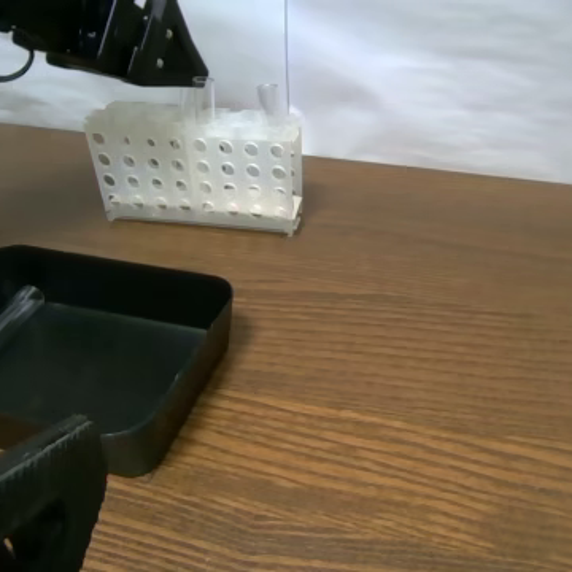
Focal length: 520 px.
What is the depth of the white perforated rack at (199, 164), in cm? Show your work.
Physical size ≈ 17.8 cm
Edges: (89, 146), (300, 161)
Size in pixels = √((300 − 89)² + (161 − 146)²) = 212 px
Depth = focal length × physical size / size in pixels = 520 × 17.8 / 212 = 43.7 cm
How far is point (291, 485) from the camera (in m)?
0.266
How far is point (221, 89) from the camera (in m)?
0.598
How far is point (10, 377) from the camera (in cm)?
31.7
